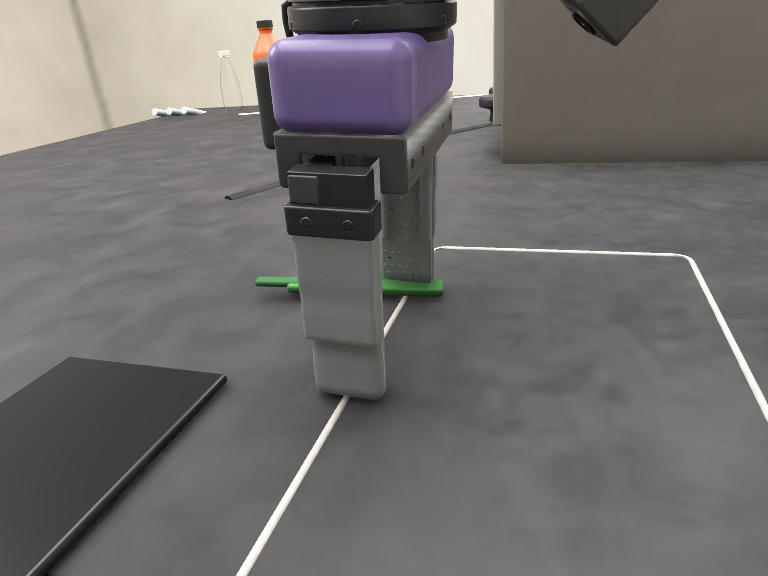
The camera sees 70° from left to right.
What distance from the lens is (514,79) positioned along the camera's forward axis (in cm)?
55.2

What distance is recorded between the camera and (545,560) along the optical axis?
15.3 centimetres

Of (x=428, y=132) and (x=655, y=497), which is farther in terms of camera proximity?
(x=428, y=132)

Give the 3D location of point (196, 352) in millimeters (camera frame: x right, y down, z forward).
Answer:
(-93, 32, 274)

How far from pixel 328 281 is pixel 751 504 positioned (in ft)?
0.492

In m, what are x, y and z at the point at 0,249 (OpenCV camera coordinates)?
(-0.316, -0.032, 0.454)

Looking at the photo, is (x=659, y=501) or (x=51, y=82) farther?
(x=51, y=82)

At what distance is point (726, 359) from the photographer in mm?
233

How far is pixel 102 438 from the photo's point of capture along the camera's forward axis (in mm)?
210

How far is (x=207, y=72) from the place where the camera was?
274.9 cm

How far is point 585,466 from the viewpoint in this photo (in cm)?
18.4

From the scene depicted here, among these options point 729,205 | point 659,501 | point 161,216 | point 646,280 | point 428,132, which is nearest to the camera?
point 659,501

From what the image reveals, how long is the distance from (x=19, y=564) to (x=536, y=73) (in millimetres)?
546

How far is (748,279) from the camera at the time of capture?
0.299m

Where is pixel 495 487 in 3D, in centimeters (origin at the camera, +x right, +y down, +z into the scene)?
(3.6, 6.5, 17.9)

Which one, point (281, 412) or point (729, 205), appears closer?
point (281, 412)

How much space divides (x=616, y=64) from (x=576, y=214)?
0.198m

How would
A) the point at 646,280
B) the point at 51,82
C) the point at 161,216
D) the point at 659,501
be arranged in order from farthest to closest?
the point at 51,82 > the point at 161,216 > the point at 646,280 > the point at 659,501

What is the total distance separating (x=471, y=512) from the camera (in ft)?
0.559

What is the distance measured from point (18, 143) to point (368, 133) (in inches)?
117.37

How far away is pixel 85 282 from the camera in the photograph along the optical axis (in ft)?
1.220

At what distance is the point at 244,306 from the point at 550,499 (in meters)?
0.205

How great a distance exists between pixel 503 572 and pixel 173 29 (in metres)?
3.078
